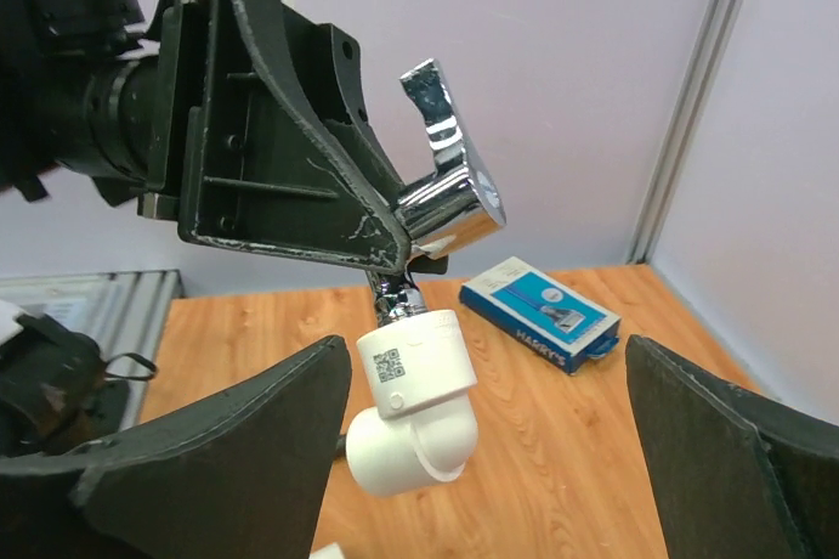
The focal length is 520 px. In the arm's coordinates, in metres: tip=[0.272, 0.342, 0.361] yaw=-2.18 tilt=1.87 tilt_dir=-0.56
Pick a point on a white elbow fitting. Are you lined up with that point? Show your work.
White elbow fitting: pixel (414, 402)
Where the gripper would land if it went straight down: (454, 459)
Gap right in the picture ≈ -0.017 m
Gap up in the picture ≈ 0.008 m
Picture right, in the arm's axes = (cos(yaw), sin(yaw)) = (cos(-2.18), sin(-2.18)) = (-0.572, -0.820)
Picture up, in the arm's axes = (-sin(yaw), cos(yaw)) = (0.820, -0.572)
Move = gap right · picture right + gap up · picture up = -0.017 · (-0.572, -0.820) + 0.008 · (0.820, -0.572) = (0.016, 0.009) m
Target = tip + move = (0.272, 0.342) + (0.016, 0.009) = (0.288, 0.351) m
Distance to move = √(0.016² + 0.009²) = 0.018 m
Lined up (within 0.02 m)? 0.018 < 0.02, so yes
